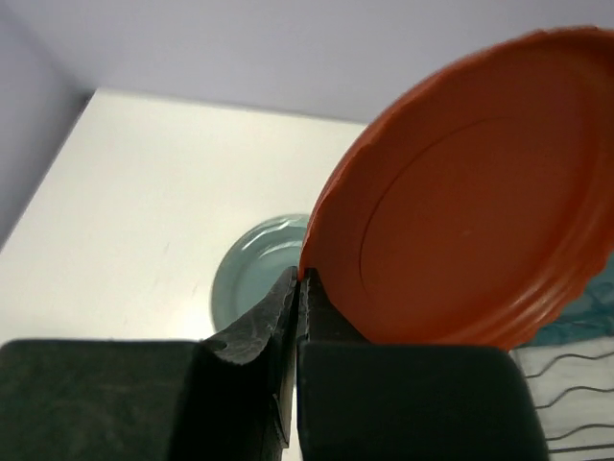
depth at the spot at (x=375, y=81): 501 millimeters
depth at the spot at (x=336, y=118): 600 millimeters
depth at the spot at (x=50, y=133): 716 millimeters
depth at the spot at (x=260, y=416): 62 millimeters
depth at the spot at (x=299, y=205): 555 millimeters
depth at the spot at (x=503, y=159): 170 millimeters
